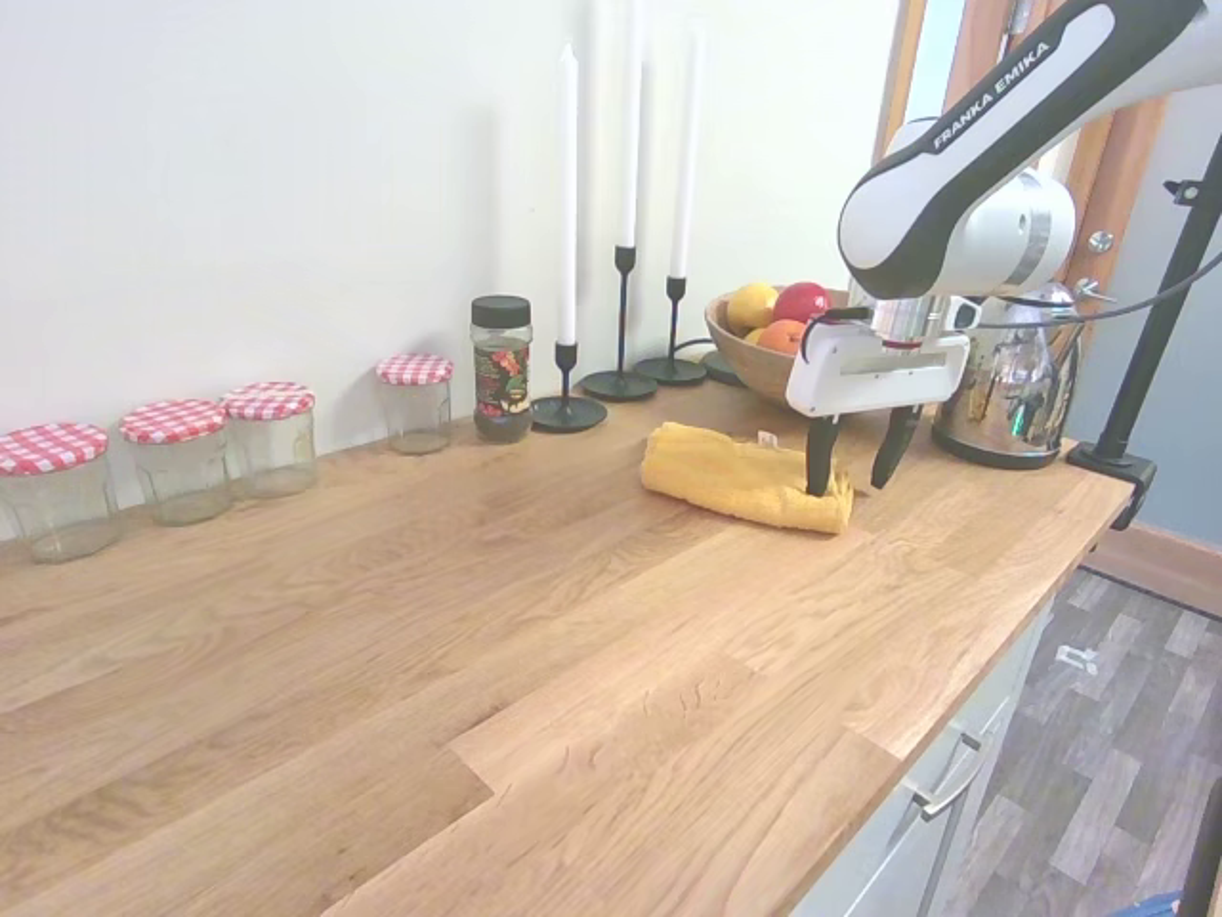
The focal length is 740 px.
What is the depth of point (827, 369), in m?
0.656
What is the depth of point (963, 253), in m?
0.519
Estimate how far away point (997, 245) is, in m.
0.526
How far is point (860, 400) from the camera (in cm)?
69.2
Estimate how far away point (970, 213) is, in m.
0.491
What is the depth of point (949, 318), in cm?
66.9
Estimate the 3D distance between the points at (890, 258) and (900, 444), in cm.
28.7
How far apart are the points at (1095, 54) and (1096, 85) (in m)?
0.015
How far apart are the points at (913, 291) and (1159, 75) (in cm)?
18.1
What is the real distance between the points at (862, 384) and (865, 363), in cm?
1.9
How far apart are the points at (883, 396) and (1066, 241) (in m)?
0.203
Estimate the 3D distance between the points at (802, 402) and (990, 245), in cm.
20.0
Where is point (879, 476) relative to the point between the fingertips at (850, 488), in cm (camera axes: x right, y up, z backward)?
3.5, 1.1, -1.6
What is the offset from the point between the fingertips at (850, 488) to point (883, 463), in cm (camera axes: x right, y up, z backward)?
3.7, 2.6, -0.9
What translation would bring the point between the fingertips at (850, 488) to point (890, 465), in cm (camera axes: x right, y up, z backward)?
4.1, 2.4, 0.0
